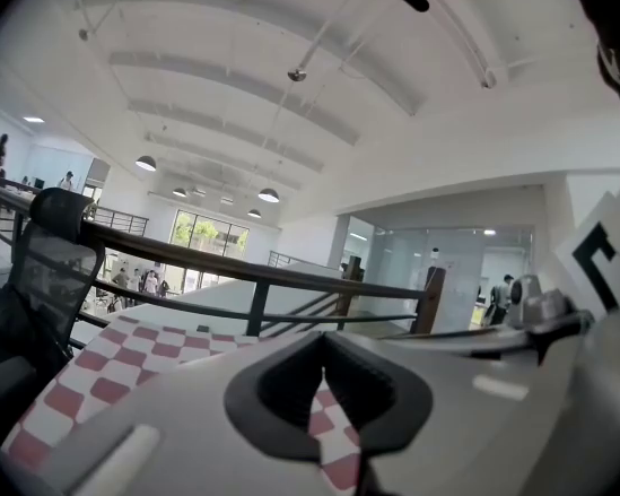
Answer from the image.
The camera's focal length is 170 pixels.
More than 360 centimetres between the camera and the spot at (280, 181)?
yes
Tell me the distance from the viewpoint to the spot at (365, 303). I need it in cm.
approx. 426.8 centimetres
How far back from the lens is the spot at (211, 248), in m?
approx. 4.981 metres
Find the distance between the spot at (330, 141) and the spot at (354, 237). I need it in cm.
approx. 241.9 centimetres
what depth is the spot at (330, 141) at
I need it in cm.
approx. 332.5 centimetres
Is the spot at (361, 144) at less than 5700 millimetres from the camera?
yes
